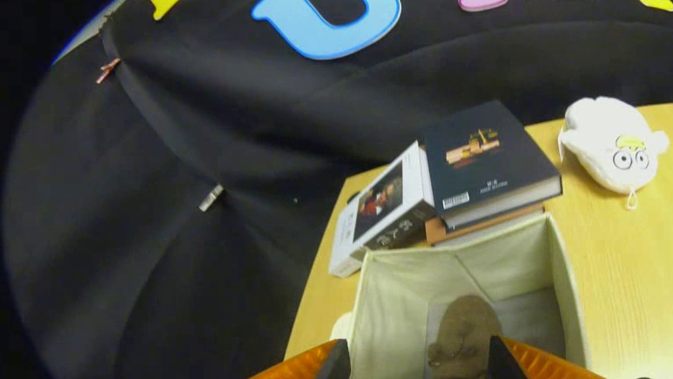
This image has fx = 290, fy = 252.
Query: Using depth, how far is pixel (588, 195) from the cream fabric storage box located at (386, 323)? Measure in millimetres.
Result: Estimated: 387 mm.
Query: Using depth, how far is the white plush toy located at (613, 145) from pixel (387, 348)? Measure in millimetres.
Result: Estimated: 437 mm.
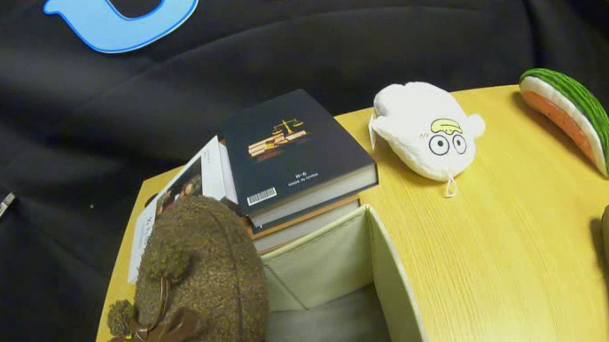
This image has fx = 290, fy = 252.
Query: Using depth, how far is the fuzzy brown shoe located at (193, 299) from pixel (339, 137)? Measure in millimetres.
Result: Estimated: 318 mm.
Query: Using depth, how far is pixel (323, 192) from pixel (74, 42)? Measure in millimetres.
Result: Estimated: 647 mm.
